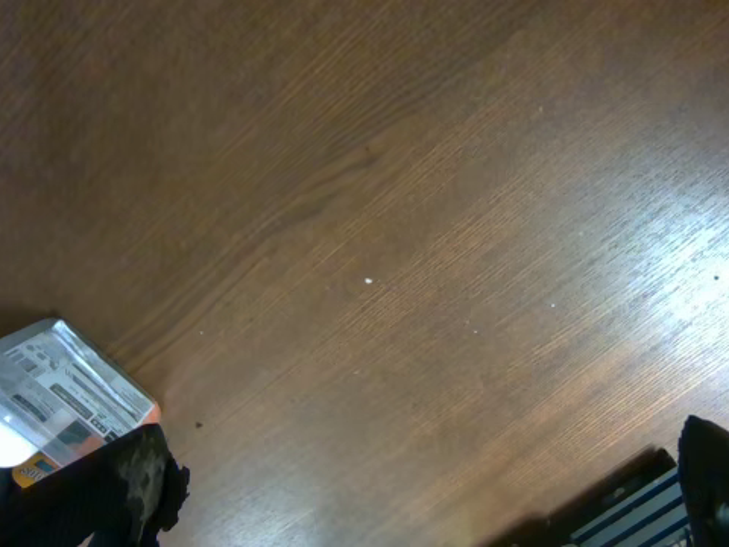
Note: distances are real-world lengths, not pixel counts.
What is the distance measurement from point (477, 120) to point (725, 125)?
0.538 feet

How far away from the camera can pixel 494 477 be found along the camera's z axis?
39.5 centimetres

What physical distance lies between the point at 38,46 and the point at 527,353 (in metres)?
0.388

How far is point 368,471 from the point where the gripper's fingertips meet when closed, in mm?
332

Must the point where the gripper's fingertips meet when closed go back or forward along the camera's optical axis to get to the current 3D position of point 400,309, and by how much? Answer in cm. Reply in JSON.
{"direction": "forward", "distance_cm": 26.4}

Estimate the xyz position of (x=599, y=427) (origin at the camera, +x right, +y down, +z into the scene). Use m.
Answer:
(0.185, 0.122, 0.374)

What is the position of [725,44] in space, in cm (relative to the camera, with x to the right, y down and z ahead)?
(22.8, -14.5, 29.0)

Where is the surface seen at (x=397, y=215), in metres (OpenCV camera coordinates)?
(0.023, -0.040, 0.339)

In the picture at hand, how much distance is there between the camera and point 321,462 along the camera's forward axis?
403 mm

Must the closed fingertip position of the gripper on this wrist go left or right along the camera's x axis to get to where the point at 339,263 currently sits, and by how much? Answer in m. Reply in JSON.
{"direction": "left", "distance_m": 0.025}

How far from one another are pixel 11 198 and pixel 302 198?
202 millimetres

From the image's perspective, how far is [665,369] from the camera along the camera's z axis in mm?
356

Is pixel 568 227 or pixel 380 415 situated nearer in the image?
pixel 568 227

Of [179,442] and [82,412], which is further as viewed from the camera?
[179,442]

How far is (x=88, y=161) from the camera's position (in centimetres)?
34.7

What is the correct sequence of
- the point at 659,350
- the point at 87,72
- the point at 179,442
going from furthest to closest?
the point at 179,442
the point at 659,350
the point at 87,72

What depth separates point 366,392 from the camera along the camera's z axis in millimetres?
381

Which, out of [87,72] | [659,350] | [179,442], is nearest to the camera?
[87,72]

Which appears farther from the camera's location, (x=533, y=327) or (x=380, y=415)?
(x=380, y=415)

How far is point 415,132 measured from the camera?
1.057 ft

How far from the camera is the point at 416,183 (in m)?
0.331

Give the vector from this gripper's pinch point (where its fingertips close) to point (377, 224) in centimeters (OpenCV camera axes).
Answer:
(0.2, -6.9, 24.8)

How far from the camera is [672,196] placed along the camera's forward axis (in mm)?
319

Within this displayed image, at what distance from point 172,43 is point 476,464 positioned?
0.374 meters

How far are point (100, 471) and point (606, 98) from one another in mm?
334

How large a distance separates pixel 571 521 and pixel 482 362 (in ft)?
0.559

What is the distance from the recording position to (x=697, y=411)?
1.192 ft
